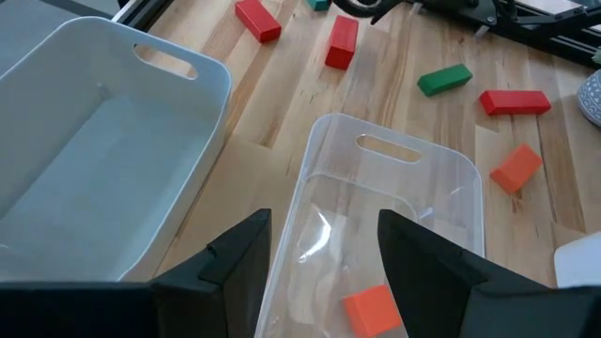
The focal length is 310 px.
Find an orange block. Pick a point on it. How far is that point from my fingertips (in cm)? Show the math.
Where the fingertips would meet: pixel (331, 225), depth ≈ 11.0 cm
Orange block: pixel (512, 174), depth ≈ 33.1 cm
Forward = object depth − fingertip depth = 33.1 − 11.0 = 22.1 cm
Right of the fingertips ≈ 22.0 cm
Down from the fingertips ≈ -1.6 cm
Straight-line distance = √(forward² + right² + down²) = √(22.1² + 22.0² + (-1.6)²) = 31.2 cm
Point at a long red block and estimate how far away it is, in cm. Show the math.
Pixel: (343, 36)
Edge pixels: (330, 40), (355, 45)
Apparent size = √((355 − 330)² + (45 − 40)²) = 25 px
Physical size ≈ 3.0 cm
Depth = focal length × physical size / apparent size = 310 × 3.0 / 25 = 37.2 cm
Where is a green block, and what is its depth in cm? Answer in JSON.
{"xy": [439, 81], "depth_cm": 38.0}
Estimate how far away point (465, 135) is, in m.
0.364
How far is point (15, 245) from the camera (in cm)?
22.6
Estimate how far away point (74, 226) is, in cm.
23.9
